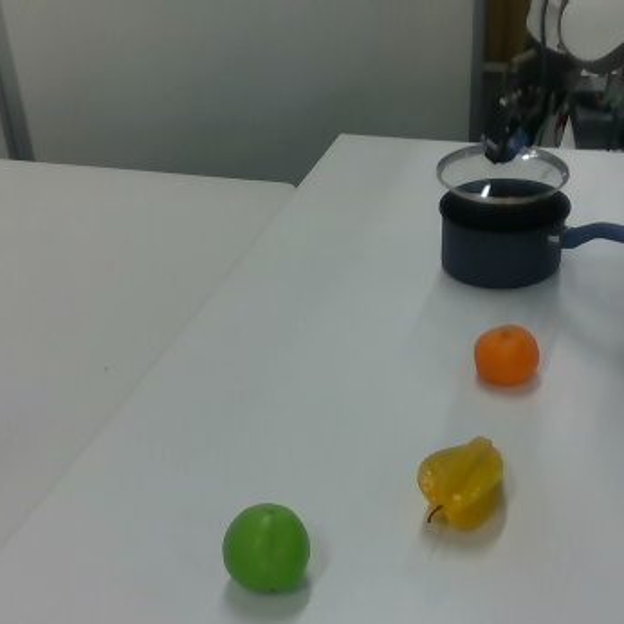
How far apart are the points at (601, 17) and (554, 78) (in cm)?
20.1
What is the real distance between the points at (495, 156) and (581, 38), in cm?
28.5
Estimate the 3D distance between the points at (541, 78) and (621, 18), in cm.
21.5
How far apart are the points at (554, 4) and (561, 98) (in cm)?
18.1
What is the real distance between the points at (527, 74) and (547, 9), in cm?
8.6
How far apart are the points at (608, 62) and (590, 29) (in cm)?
3.8
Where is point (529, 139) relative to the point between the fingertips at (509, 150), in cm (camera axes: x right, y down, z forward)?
2.7, -1.6, 0.7
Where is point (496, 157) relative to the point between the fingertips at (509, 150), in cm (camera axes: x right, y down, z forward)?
-2.2, 1.6, -2.8
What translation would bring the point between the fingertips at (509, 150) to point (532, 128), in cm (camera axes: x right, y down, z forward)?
2.9, -2.6, -0.6
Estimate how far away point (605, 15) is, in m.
1.077
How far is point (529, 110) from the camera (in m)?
1.331
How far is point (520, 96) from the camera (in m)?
1.311
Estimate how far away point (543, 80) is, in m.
1.284
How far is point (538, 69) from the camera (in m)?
1.277
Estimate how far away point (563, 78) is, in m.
1.283
